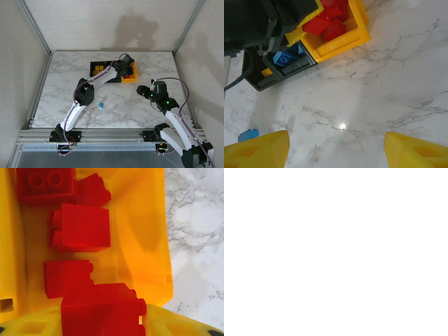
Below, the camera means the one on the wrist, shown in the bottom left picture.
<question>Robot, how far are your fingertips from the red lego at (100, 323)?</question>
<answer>17 mm</answer>
